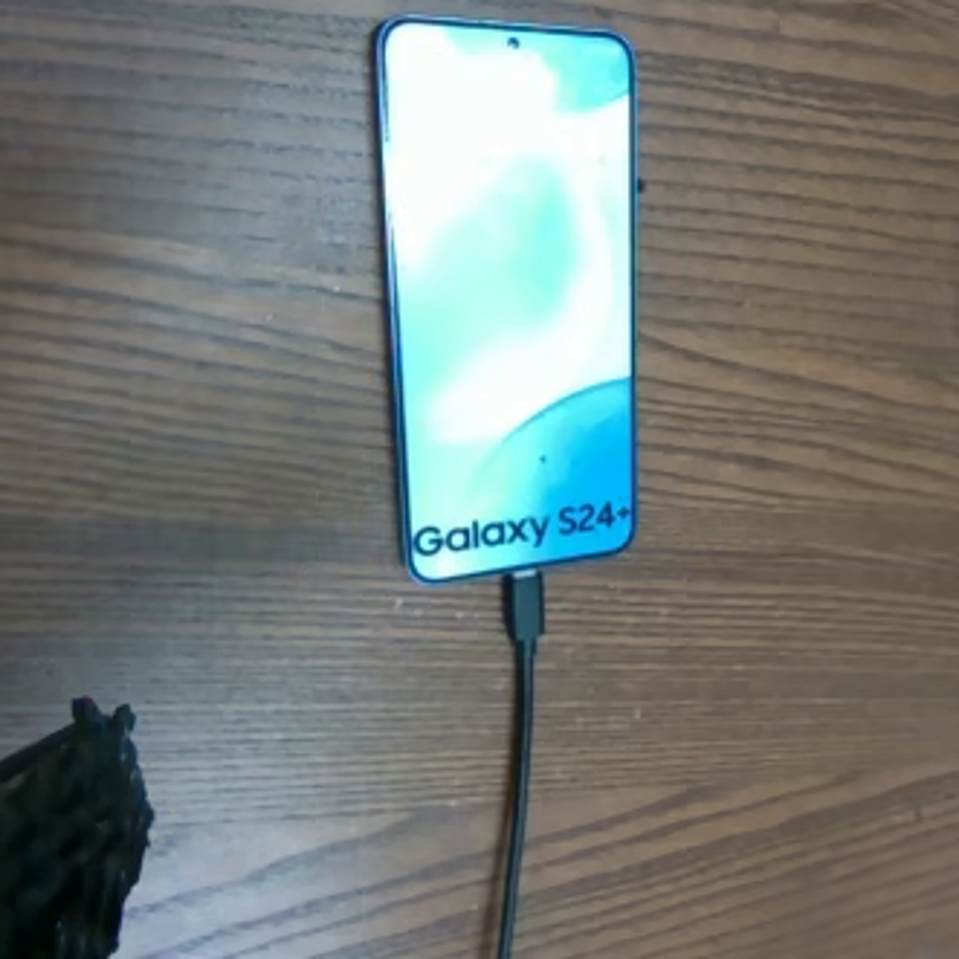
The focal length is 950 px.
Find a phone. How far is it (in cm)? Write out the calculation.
Location: (508, 94)
Edges: (507, 27), (507, 572)
Apparent size = 572 − 27 = 545 px
Physical size ≈ 15.6 cm
Distance = focal length × physical size / apparent size = 950 × 15.6 / 545 = 27.2 cm
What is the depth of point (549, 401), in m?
0.28
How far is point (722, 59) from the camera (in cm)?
29.7
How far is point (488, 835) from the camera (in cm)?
31.3
